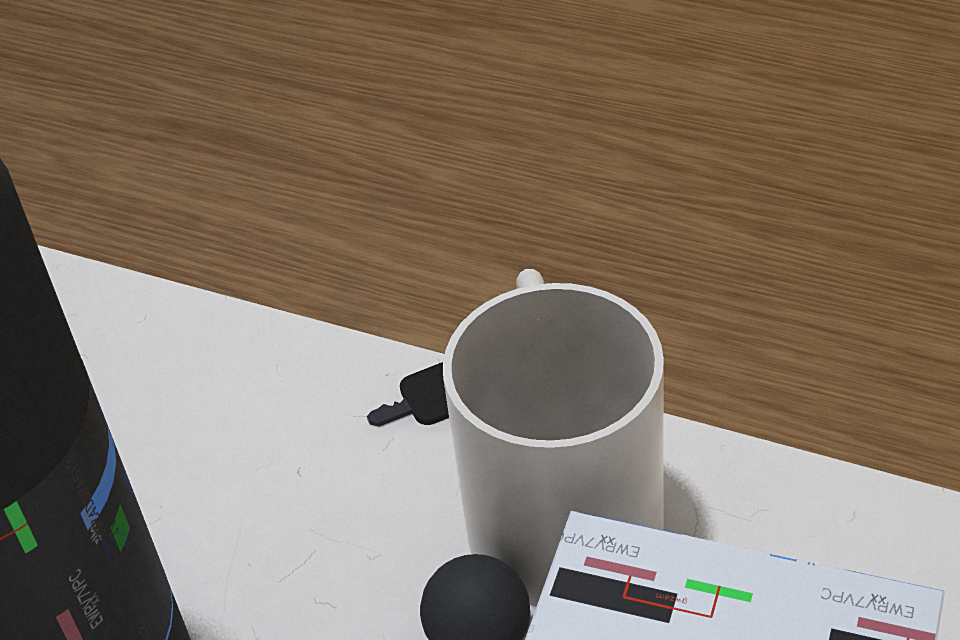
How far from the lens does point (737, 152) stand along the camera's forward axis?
2067mm

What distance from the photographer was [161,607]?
55.1 centimetres

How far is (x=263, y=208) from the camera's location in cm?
206.8

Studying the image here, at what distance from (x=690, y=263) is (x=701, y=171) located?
0.550 feet

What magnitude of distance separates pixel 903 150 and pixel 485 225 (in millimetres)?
541

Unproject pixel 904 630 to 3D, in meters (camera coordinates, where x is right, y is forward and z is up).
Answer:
(0.130, 0.491, -0.095)

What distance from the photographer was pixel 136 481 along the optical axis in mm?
660

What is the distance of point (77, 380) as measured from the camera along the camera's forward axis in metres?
0.473

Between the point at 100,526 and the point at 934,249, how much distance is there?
1575mm

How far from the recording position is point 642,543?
0.521 m

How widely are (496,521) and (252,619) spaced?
10.7 centimetres

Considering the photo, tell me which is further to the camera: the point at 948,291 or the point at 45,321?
the point at 948,291

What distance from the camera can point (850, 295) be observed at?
187.8 cm

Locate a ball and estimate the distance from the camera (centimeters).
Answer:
(475,601), 56.1 centimeters

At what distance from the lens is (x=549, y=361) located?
1.999 ft

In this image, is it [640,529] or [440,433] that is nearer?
[640,529]

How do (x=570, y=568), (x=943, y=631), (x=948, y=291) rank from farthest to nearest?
(x=948, y=291), (x=943, y=631), (x=570, y=568)

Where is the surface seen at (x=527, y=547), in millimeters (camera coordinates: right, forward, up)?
(17, 575, -81)
